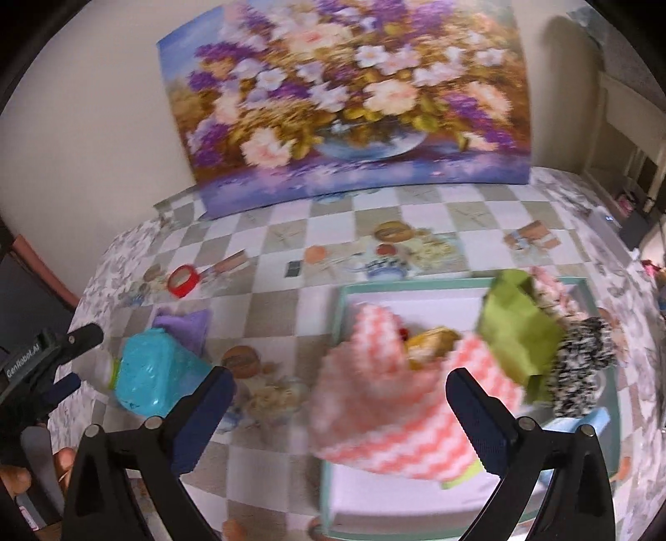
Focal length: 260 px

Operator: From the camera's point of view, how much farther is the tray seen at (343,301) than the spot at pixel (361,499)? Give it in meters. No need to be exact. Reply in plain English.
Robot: Along the optical axis, the tray seen at (343,301) is offset behind the spot at pixel (361,499) by 0.08 m.
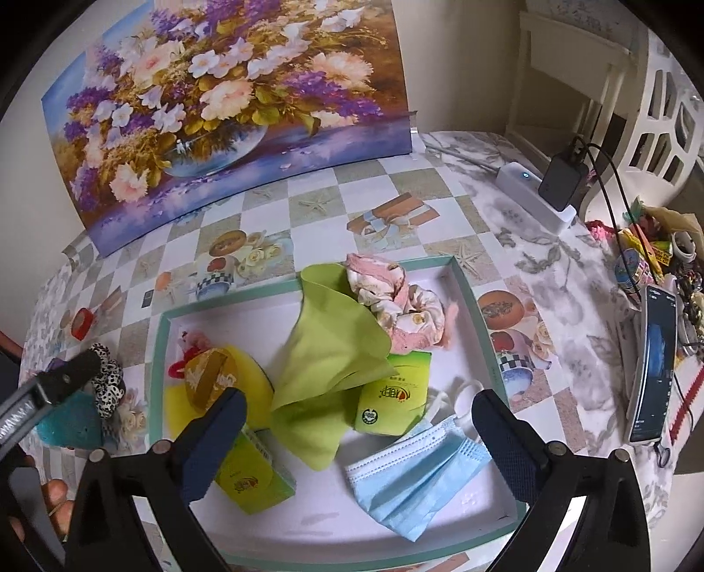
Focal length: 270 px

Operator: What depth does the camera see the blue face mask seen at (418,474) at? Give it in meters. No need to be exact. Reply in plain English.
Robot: The camera is separated from the blue face mask seen at (418,474) by 0.15 m.
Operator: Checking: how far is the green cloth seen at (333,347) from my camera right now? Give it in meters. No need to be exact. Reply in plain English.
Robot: From where the picture was taken, the green cloth seen at (333,347) is about 0.21 m away.
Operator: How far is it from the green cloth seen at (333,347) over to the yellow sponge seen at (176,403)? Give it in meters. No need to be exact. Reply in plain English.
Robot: A straight line from the green cloth seen at (333,347) to the yellow sponge seen at (176,403) would be 0.15 m long.
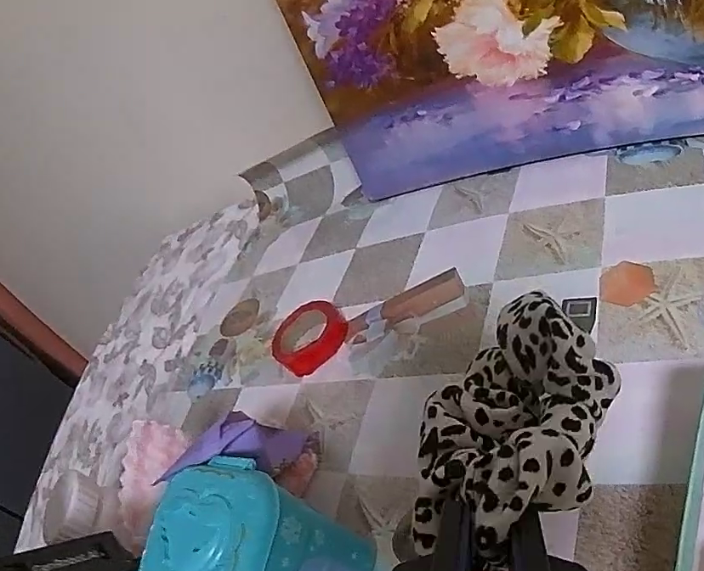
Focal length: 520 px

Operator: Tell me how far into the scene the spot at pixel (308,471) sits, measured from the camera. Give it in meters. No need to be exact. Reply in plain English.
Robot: Seen from the camera, the spot at pixel (308,471) lies at a depth of 0.28 m.
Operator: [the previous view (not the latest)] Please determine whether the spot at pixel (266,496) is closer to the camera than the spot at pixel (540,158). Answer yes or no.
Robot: yes
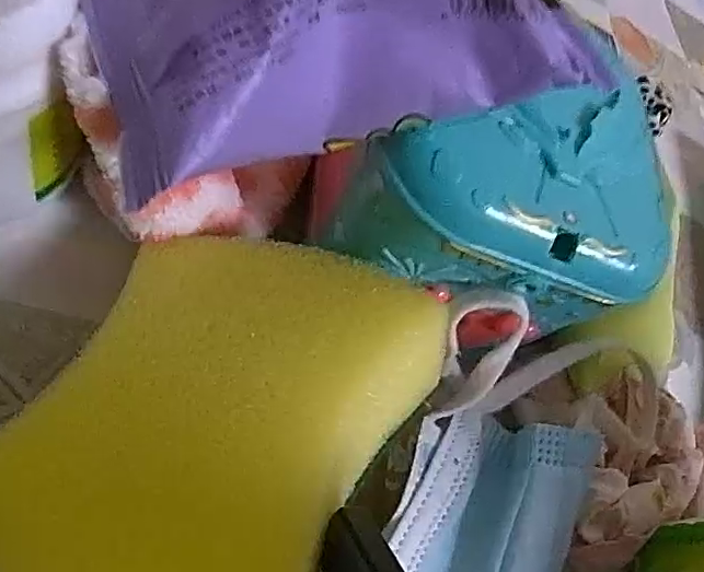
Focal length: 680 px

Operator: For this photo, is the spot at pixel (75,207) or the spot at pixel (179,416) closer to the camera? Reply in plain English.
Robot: Looking at the spot at pixel (75,207) and the spot at pixel (179,416), what sits nearer the lens is the spot at pixel (179,416).
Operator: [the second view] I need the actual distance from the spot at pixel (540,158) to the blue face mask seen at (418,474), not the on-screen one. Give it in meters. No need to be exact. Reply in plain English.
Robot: The estimated distance from the blue face mask seen at (418,474) to the spot at pixel (540,158) is 0.51 m.
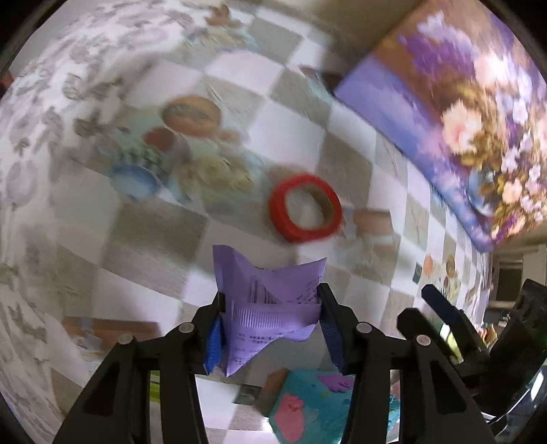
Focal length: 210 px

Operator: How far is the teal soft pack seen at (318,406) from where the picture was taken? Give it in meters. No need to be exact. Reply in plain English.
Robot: Looking through the camera, the teal soft pack seen at (318,406) is about 0.10 m away.
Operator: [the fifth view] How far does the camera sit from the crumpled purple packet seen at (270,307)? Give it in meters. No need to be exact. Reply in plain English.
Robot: The range from the camera to the crumpled purple packet seen at (270,307) is 0.08 m.
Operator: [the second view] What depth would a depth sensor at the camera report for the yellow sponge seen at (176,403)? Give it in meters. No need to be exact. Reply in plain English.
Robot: The yellow sponge seen at (176,403) is at a depth of 0.18 m.
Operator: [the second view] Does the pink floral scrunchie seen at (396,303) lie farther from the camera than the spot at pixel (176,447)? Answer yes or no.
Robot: yes
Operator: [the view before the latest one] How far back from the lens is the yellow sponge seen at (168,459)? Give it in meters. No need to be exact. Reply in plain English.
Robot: By my estimate, the yellow sponge seen at (168,459) is 0.11 m from the camera.
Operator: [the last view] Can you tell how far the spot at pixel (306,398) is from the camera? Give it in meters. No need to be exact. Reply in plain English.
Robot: The camera's distance to the spot at pixel (306,398) comes out to 0.12 m.
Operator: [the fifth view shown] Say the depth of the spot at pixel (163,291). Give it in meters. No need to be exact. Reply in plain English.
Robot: The picture puts the spot at pixel (163,291) at a depth of 0.13 m.
